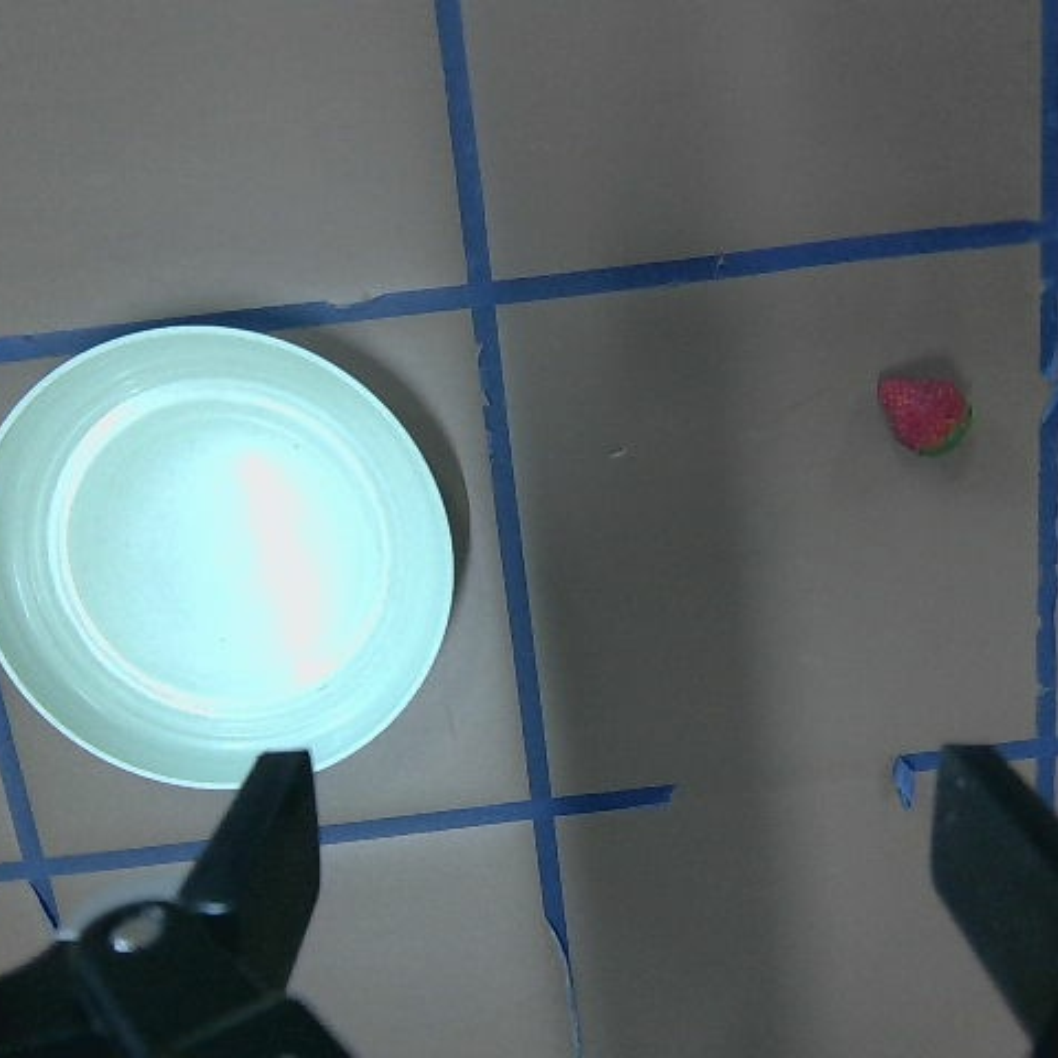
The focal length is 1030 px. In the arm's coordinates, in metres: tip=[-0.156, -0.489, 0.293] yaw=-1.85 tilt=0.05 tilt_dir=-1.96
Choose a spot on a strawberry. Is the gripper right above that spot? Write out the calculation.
Strawberry: pixel (924, 408)
Going straight down, the gripper lands at: (555, 472)
Gap right in the picture ≈ 0.150 m
Gap up in the picture ≈ 0.026 m
Picture right, in the arm's axes = (cos(yaw), sin(yaw)) = (cos(-1.85), sin(-1.85)) = (-0.276, -0.961)
Picture up, in the arm's axes = (-sin(yaw), cos(yaw)) = (0.961, -0.276)
Move = gap right * picture right + gap up * picture up = 0.150 * (-0.276, -0.961) + 0.026 * (0.961, -0.276) = (-0.016, -0.151) m
New position = tip + move = (-0.156, -0.489) + (-0.016, -0.151) = (-0.172, -0.640) m
Distance to move = sqrt((-0.016)^2 + (-0.151)^2) = 0.152 m
Lined up (within 0.02 m)? 0.152 >= 0.02, so no
